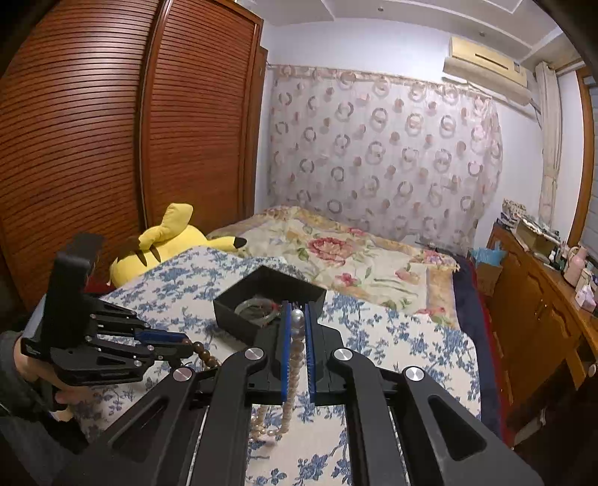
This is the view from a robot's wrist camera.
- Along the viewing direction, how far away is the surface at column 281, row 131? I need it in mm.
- It's roughly 2104 millimetres from the lens.
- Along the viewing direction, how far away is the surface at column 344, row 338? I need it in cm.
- Roughly 34.4 centimetres from the viewpoint.
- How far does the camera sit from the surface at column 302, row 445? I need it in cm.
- 18.9 centimetres from the camera.
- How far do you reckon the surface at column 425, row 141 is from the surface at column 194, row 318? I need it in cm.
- About 209.1 centimetres.
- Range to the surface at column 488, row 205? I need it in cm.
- 151.3 centimetres or so.
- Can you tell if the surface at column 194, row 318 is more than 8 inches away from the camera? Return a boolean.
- True
